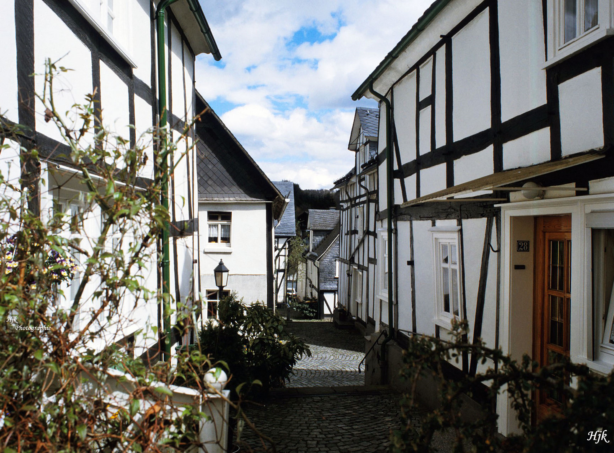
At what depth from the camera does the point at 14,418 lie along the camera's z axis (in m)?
2.12

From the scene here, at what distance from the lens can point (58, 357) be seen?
2252 mm

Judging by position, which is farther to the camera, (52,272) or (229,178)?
(229,178)

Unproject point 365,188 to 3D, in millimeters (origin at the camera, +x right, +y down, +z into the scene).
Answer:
(2104, -1360, 16641)

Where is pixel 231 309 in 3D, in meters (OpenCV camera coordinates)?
(-1.17, 1.29, 7.14)

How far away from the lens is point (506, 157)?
5266 millimetres

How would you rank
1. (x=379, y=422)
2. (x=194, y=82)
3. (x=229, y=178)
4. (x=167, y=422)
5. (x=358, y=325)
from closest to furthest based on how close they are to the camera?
(x=167, y=422) → (x=379, y=422) → (x=194, y=82) → (x=229, y=178) → (x=358, y=325)

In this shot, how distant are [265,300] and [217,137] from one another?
4.80m

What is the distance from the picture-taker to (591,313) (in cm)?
392

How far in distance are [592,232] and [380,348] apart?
609cm

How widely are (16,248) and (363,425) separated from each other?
197 inches

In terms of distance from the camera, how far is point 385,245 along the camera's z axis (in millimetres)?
12195

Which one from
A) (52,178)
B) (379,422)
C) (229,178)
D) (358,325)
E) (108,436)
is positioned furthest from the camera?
(358,325)

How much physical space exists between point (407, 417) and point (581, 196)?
289 cm

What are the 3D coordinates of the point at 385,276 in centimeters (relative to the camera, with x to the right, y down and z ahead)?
(195, 123, 1141)

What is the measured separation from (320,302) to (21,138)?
24.5 m

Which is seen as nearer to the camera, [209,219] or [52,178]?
[52,178]

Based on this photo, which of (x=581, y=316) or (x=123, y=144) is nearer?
(x=123, y=144)

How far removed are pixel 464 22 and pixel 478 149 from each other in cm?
185

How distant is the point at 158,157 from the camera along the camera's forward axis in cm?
242

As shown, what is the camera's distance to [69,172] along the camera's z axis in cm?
383

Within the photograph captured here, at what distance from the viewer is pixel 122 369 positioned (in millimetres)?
3428

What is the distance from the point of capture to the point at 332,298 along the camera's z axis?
27.6 m
